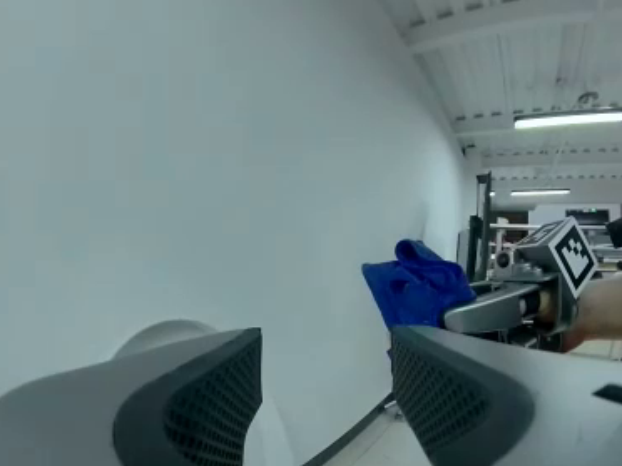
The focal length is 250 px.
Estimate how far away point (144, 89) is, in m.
0.377
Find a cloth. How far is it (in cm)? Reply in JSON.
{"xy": [417, 279], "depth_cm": 22.2}
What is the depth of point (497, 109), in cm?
250.1
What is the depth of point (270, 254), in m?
0.599
